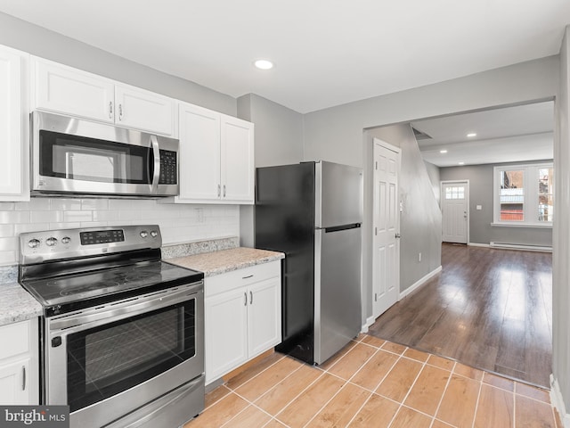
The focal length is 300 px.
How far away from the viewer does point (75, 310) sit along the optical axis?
1413mm

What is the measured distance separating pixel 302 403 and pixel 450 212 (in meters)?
9.36

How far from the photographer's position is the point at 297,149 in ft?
11.6

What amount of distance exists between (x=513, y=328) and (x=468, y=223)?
23.0ft

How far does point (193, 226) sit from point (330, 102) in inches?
75.1

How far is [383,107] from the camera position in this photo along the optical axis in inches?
117

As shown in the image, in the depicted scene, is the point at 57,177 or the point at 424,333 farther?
the point at 424,333

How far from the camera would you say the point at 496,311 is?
3.79m

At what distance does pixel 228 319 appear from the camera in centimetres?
221

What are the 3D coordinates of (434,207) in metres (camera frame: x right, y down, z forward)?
(2.90, -0.13, 5.86)

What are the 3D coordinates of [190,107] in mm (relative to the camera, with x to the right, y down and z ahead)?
(-732, -821, 2328)

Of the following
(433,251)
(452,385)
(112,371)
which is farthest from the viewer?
(433,251)

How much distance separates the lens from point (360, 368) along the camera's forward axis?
100 inches

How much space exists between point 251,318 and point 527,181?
374 inches

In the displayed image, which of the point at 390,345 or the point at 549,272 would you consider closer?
the point at 390,345

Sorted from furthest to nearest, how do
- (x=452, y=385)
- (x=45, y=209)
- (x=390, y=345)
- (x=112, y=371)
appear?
(x=390, y=345), (x=452, y=385), (x=45, y=209), (x=112, y=371)

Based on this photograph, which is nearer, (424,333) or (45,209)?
(45,209)

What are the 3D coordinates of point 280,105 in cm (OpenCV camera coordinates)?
(-4, -118, 328)

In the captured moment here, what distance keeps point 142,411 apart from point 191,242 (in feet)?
4.21

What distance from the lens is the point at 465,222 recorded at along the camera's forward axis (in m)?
9.48

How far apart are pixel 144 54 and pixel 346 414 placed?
9.44 feet

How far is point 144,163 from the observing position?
2031 millimetres

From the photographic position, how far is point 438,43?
2.05 metres
